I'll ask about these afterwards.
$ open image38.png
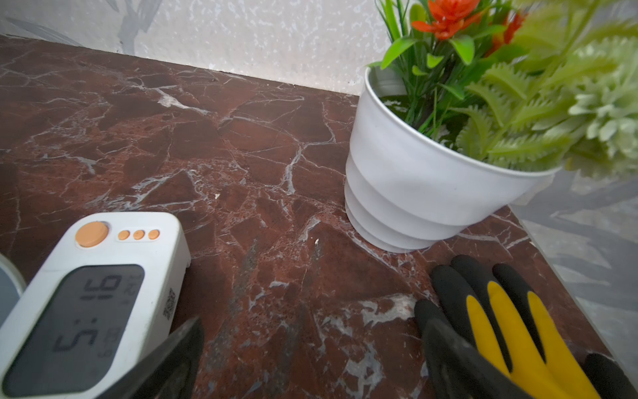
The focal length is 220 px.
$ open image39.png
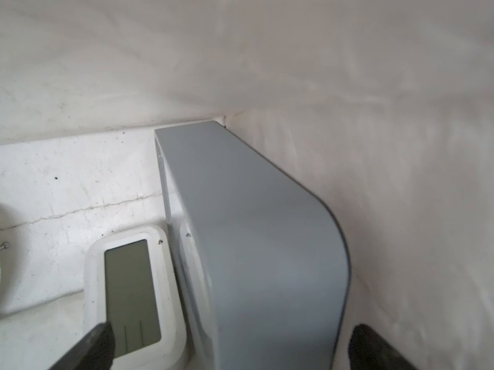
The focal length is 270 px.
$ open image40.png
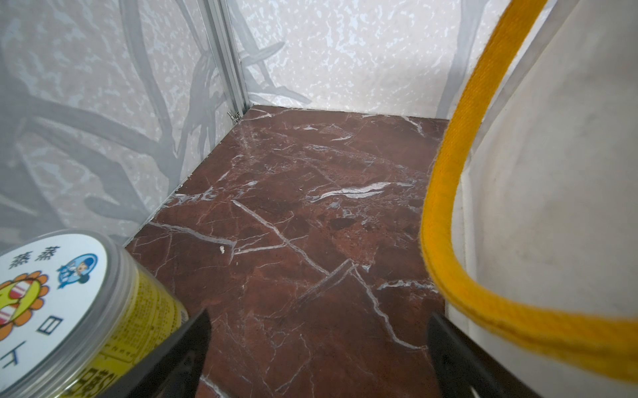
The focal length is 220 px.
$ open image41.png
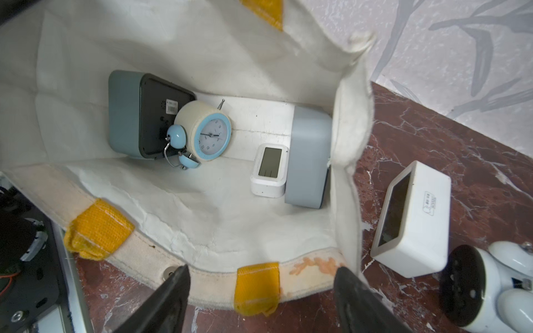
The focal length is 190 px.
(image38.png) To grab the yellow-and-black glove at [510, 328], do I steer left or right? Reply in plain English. Right, as far as I can tell.
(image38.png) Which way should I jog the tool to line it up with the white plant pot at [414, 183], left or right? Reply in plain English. It's right for the white plant pot at [414, 183].
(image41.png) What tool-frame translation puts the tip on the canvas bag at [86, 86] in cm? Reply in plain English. Travel 19.3 centimeters to the left, 7.0 centimeters up and 15.7 centimeters forward.
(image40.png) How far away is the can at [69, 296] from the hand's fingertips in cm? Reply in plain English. 11.6 centimeters in a straight line.
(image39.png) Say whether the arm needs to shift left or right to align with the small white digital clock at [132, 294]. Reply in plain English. I'm going with left.
